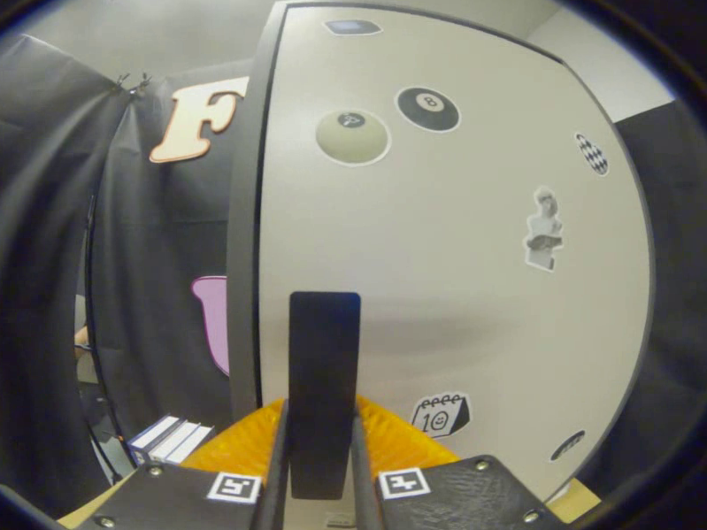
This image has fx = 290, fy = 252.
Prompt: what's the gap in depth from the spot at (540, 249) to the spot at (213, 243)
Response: Roughly 42.4 centimeters.

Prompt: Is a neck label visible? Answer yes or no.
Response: No.

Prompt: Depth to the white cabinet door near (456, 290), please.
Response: Roughly 15.4 centimeters.

